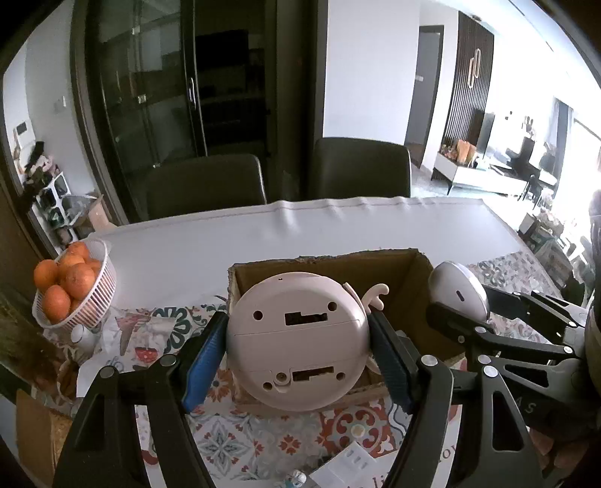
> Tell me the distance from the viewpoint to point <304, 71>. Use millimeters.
Maybe 1105 mm.
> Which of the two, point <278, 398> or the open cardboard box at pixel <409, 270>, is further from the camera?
Probably the open cardboard box at pixel <409, 270>.
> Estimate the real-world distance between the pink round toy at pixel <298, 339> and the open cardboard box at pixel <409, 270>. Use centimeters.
Somewhere around 24.1 cm.
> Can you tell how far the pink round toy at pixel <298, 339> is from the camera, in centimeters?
Depth: 9.8 cm.
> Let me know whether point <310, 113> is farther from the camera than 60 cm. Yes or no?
yes
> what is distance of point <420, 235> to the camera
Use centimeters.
Its depth is about 52.2 cm.
